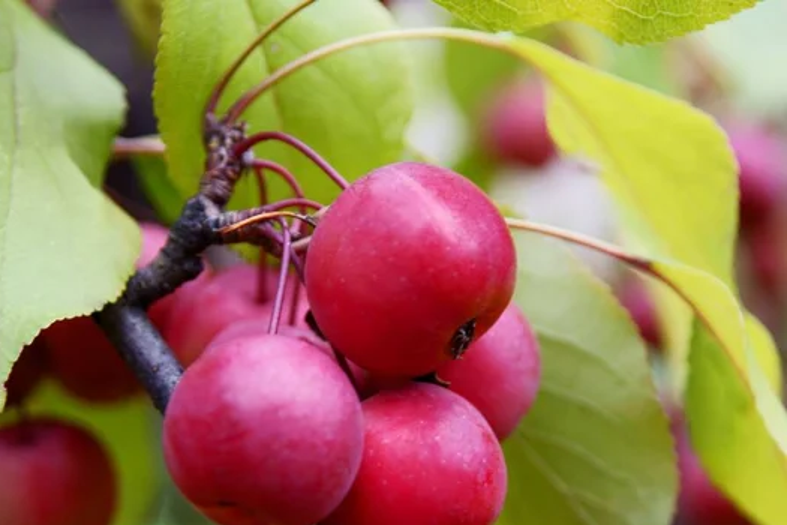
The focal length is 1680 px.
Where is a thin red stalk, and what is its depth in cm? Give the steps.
Location: (261, 251)
Endpoints: (261, 171), (263, 303)
Size in the image = √((263 - 261)² + (303 - 171)²) = 132 px
True size ≈ 2.0 cm
Depth = focal length × true size / size in the image = 1680 × 2.0 / 132 = 25.5 cm
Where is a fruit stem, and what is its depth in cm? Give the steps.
Location: (294, 146)
Endpoints: (248, 137), (348, 182)
Size in the image = √((348 - 248)² + (182 - 137)²) = 110 px
True size ≈ 1.5 cm
Depth = focal length × true size / size in the image = 1680 × 1.5 / 110 = 22.9 cm
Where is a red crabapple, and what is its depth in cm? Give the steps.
Location: (408, 269)
Endpoints: (338, 348), (478, 189)
Size in the image = √((478 - 338)² + (348 - 189)²) = 212 px
True size ≈ 2.6 cm
Depth = focal length × true size / size in the image = 1680 × 2.6 / 212 = 20.6 cm
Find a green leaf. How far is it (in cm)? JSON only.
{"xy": [586, 429], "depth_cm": 26.8}
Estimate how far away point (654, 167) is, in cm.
26.9
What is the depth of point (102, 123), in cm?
25.0
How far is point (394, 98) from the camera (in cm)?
25.9
